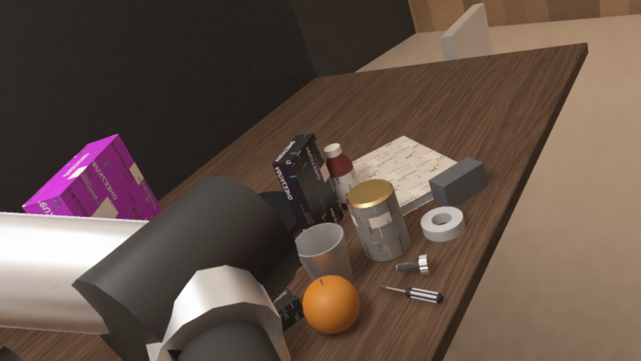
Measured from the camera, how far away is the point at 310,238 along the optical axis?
29.65 inches

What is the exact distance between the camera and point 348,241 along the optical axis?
0.840m

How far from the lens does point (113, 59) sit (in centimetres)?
116.9

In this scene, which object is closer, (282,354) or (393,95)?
(282,354)

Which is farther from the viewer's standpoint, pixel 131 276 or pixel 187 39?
pixel 187 39

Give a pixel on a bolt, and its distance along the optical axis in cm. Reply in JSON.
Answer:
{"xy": [416, 265], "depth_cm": 70.3}

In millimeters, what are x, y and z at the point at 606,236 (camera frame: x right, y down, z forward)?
(1053, 204, 1827)

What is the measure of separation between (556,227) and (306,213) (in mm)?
1488

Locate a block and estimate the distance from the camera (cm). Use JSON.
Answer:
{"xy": [458, 183], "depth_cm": 80.8}

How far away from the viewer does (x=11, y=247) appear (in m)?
0.337

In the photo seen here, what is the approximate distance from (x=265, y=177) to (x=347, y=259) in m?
0.501

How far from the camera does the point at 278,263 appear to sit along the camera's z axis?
0.356 meters

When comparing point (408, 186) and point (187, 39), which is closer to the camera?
point (408, 186)

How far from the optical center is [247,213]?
1.146ft

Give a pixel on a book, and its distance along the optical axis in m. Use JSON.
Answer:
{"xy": [404, 170], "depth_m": 0.942}

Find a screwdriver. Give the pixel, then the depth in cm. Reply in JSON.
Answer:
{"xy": [418, 294], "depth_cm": 66.1}

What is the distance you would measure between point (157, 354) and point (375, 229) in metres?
0.473

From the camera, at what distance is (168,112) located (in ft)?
4.232

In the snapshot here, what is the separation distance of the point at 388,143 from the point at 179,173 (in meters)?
0.586

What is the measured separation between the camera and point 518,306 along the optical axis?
1689 mm

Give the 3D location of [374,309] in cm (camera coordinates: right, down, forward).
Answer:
(7.4, 17.8, 68.2)
